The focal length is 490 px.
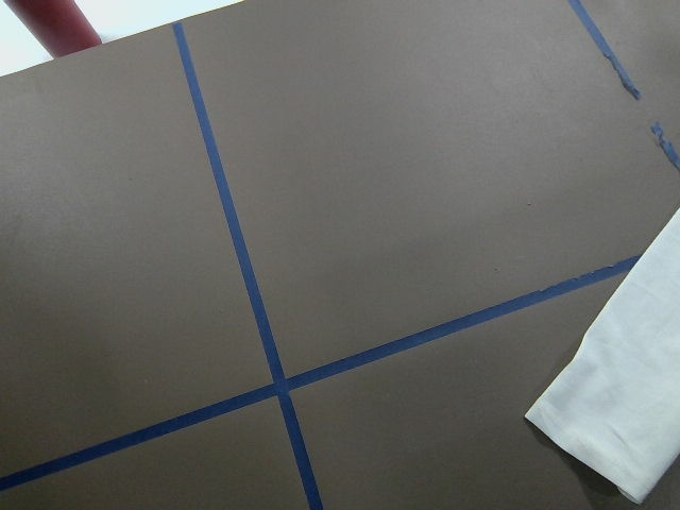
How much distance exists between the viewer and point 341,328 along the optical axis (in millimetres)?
416

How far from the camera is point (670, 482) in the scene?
36.9cm

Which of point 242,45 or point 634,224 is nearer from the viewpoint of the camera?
point 634,224

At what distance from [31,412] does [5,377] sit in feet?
0.130

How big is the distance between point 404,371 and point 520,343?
98 millimetres

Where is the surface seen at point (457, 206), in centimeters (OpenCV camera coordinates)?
(10.5, -4.6, 44.5)

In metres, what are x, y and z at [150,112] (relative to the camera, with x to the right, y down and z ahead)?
(-0.188, -0.145, 0.490)

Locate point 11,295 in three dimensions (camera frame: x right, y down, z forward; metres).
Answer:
(-0.292, 0.034, 0.436)

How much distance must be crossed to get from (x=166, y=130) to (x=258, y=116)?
91 millimetres

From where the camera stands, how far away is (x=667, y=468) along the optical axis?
35.6 centimetres

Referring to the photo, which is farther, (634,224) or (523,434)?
(634,224)

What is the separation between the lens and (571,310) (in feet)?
1.352

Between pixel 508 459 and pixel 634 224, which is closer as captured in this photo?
pixel 508 459

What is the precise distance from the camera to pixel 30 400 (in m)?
0.408

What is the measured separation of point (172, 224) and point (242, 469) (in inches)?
8.66

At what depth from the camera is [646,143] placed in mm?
457

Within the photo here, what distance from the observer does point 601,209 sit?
438mm

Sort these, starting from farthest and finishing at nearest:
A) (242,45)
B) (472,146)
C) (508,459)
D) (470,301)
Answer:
(242,45)
(472,146)
(470,301)
(508,459)

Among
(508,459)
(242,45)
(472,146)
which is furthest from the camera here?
(242,45)

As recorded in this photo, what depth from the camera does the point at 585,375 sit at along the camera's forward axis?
0.391m

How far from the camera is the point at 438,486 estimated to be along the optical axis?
0.375 m

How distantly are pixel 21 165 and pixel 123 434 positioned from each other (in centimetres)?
27.9

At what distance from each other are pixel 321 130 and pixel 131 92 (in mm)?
198
